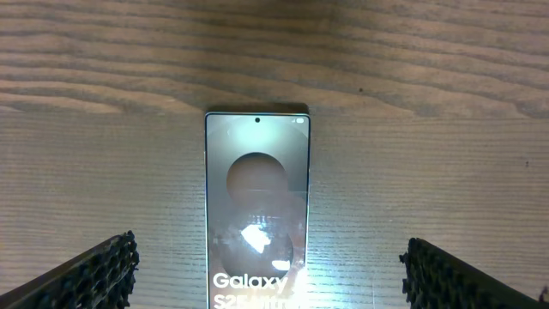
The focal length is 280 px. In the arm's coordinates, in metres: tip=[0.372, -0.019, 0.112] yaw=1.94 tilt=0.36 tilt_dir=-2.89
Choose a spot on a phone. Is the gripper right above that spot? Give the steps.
Phone: pixel (258, 142)
Where the gripper would land: (268, 185)
Offset right in the image: about -0.008 m
Offset up in the image: about 0.031 m
Image right, in the arm's axes = (cos(yaw), sin(yaw)) = (cos(1.94), sin(1.94)) = (-0.361, 0.933)
Image up, in the arm's axes = (-sin(yaw), cos(yaw)) = (-0.933, -0.361)
Move = offset right * image right + offset up * image up = -0.008 * (-0.361, 0.933) + 0.031 * (-0.933, -0.361) = (-0.026, -0.019) m
Goal = tip + move = (0.372, -0.019) + (-0.026, -0.019) = (0.346, -0.038) m
Distance to move = sqrt((-0.026)^2 + (-0.019)^2) = 0.032 m
Lined up (within 0.02 m)? 0.032 >= 0.02, so no
